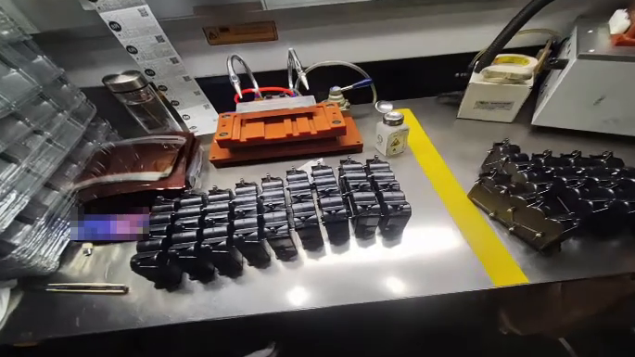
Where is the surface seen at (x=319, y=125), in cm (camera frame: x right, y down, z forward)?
(0.7, -13.7, 65.5)

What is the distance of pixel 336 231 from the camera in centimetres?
44.8

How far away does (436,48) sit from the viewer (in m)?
0.738

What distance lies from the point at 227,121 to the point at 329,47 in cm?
30.9

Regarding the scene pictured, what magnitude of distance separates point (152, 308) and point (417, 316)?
118.3cm

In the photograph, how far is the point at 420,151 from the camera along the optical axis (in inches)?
25.79

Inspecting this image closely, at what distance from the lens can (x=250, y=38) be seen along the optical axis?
741mm

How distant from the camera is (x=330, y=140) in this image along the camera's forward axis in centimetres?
67.5

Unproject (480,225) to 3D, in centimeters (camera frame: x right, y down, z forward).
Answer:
(27.2, 10.1, 46.0)

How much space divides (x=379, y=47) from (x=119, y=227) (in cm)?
72.3

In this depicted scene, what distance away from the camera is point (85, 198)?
57.7 centimetres

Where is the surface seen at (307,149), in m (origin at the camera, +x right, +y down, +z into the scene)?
(-0.019, -0.076, 0.676)

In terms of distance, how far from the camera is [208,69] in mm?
782

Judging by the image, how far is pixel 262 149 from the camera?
2.208ft

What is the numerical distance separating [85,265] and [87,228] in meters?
0.095

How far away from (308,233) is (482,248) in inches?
10.72

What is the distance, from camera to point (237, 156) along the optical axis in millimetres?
676
